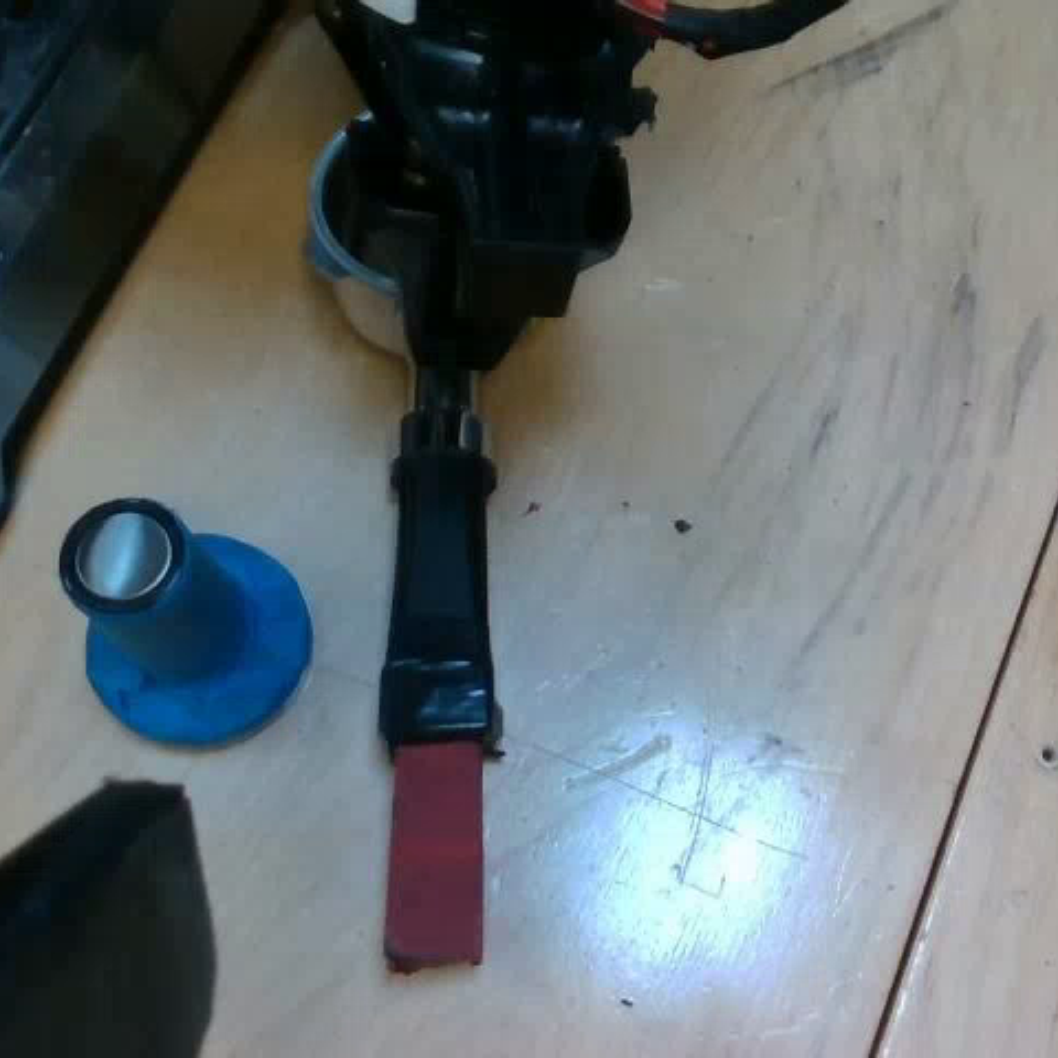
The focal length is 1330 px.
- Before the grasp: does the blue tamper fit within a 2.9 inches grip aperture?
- yes
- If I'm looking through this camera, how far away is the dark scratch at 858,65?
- 15.4 inches
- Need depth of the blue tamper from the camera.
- 11.0 inches
